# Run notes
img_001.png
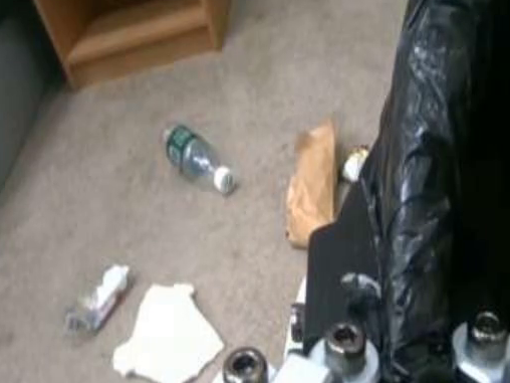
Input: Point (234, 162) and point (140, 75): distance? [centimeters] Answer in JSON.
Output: {"result_cm": 44.7}
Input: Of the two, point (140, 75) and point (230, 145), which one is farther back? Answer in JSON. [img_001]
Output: {"result": "point (140, 75)"}
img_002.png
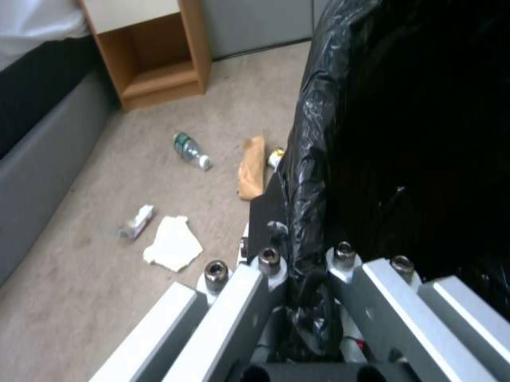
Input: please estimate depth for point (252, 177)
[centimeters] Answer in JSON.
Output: {"result_cm": 72.6}
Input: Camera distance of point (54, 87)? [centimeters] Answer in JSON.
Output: {"result_cm": 85.6}
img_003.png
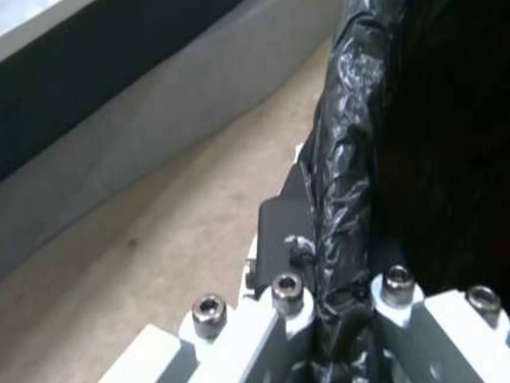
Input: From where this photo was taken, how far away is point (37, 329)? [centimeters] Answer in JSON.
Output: {"result_cm": 64.5}
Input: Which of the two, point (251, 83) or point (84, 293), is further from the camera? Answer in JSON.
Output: {"result": "point (251, 83)"}
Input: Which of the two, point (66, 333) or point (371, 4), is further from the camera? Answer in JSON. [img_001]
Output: {"result": "point (371, 4)"}
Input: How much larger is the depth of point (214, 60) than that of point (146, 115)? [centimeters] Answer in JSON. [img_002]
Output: {"result_cm": 24.1}
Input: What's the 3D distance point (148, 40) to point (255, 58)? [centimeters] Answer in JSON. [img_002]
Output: {"result_cm": 54.3}
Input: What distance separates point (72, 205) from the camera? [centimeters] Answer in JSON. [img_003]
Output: {"result_cm": 75.0}
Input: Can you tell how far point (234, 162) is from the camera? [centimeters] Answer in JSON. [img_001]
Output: {"result_cm": 91.3}
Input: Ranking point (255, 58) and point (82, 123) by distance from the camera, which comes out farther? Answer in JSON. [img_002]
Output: {"result": "point (255, 58)"}
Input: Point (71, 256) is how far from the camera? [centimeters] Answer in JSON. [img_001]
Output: {"result_cm": 87.2}
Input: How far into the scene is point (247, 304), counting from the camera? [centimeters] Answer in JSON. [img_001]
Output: {"result_cm": 68.6}
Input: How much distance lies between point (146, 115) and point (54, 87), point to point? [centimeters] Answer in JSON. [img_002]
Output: {"result_cm": 34.8}
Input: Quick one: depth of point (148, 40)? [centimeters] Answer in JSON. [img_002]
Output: {"result_cm": 129.5}
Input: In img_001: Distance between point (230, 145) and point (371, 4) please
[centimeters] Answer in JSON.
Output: {"result_cm": 46.8}
